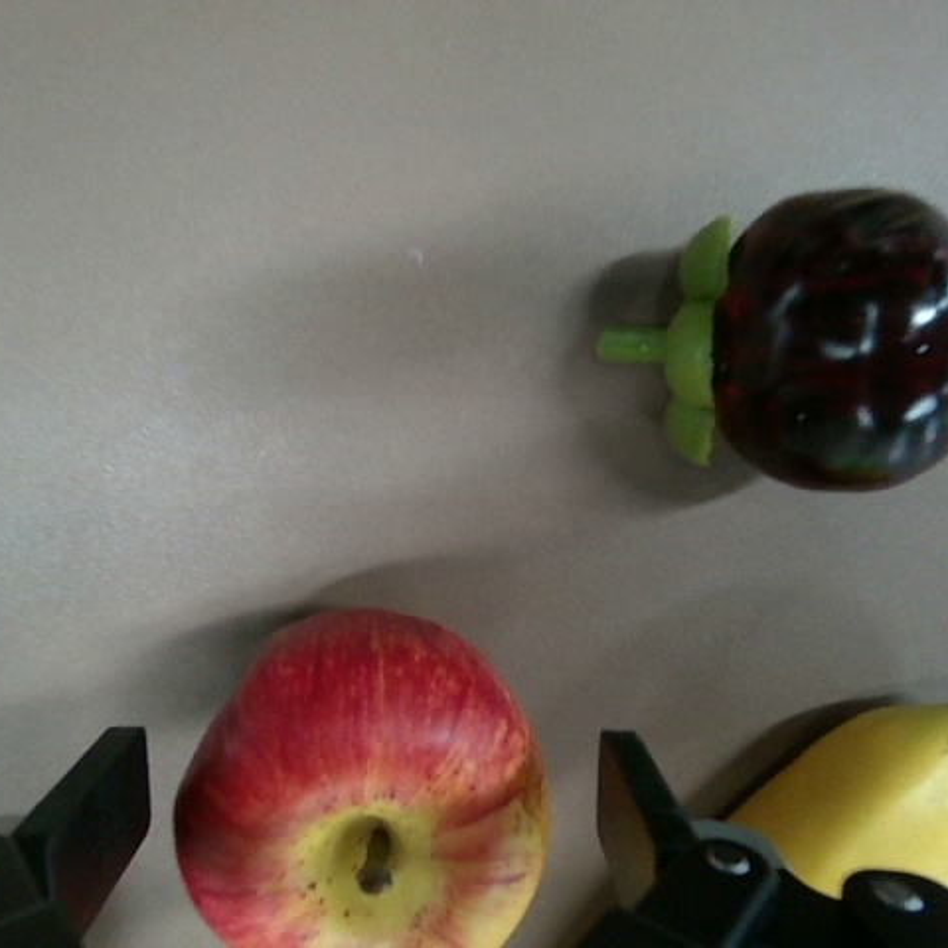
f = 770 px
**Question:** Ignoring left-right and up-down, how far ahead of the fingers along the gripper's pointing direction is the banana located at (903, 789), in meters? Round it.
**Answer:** 0.01 meters

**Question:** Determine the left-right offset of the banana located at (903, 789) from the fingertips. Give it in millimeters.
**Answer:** 122 millimeters right

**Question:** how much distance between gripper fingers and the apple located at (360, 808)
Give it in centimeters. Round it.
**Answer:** 3 centimeters

